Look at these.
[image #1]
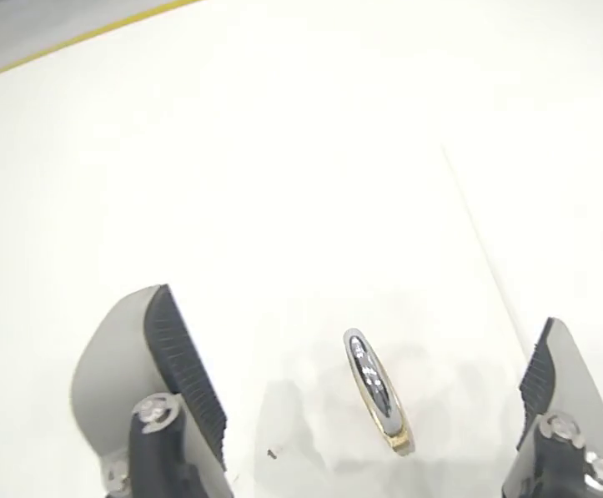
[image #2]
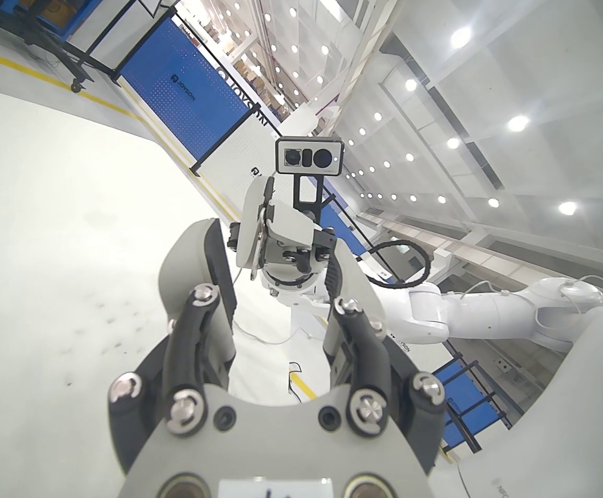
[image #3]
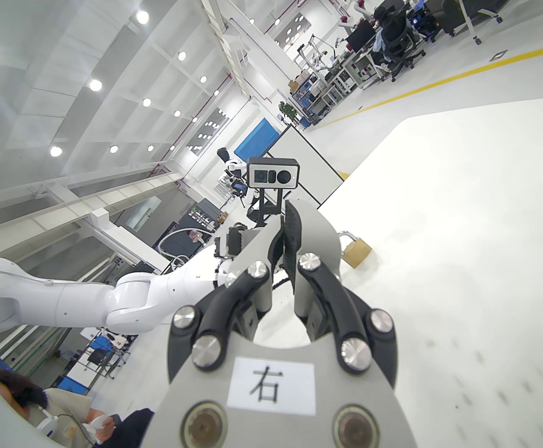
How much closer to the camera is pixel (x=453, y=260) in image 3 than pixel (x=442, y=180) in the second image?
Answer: 233.7 inches
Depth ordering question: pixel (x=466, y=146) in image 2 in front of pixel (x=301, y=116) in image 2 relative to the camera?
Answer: yes
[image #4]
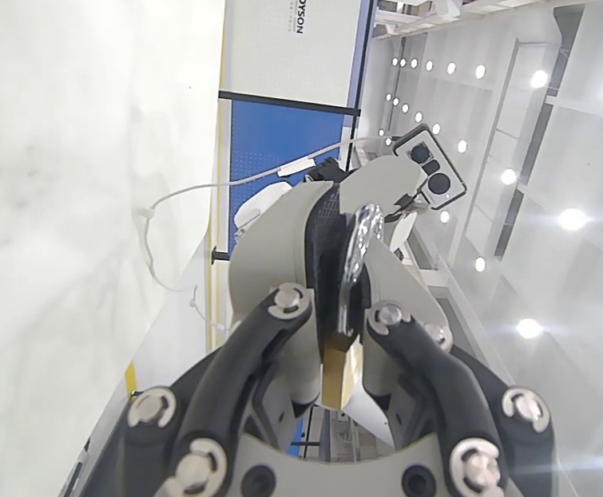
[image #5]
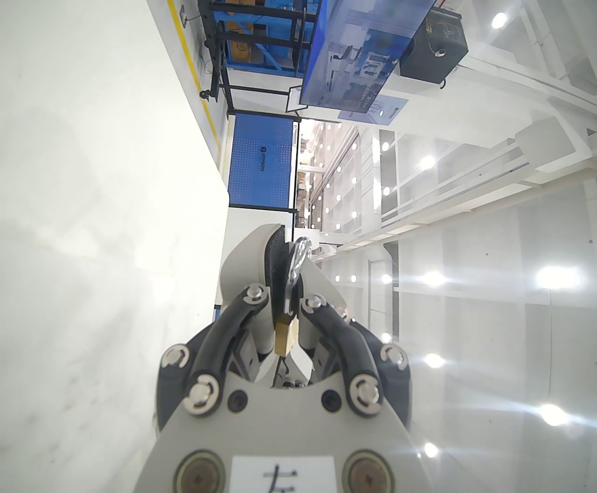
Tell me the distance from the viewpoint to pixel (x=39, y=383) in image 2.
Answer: 5.6 inches
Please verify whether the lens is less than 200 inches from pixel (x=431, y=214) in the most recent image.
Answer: no
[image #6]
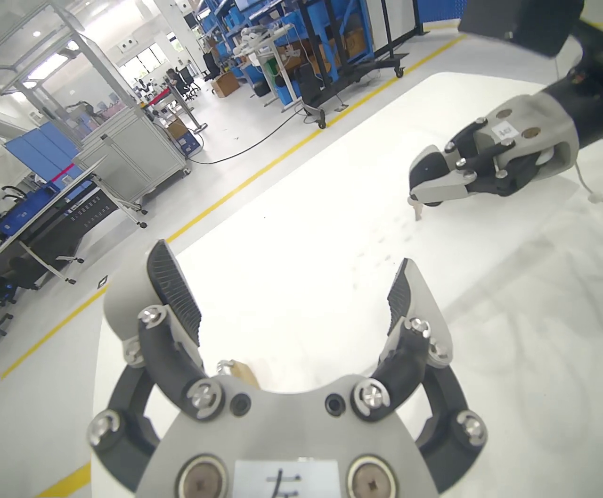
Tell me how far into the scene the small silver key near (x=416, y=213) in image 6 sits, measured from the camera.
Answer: 12.1 inches
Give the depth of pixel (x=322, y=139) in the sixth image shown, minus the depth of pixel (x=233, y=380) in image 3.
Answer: 77.3 inches
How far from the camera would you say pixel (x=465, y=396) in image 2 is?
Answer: 124.9 inches
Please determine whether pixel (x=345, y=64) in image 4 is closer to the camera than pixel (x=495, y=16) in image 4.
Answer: yes
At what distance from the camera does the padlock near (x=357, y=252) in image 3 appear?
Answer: 13.2 inches
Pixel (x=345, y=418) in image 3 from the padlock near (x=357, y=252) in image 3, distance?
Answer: 12.2 inches
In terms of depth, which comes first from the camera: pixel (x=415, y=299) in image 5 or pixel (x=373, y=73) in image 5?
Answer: pixel (x=373, y=73) in image 5
